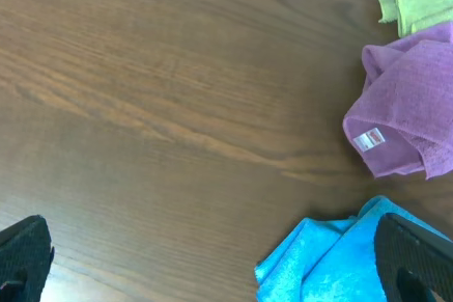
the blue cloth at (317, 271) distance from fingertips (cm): 30.5
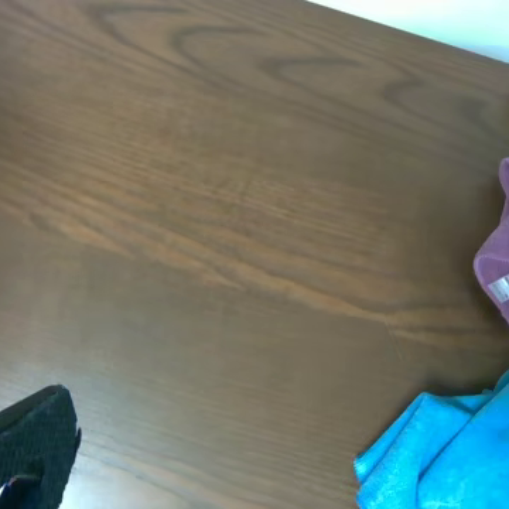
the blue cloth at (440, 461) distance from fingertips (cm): 30.7
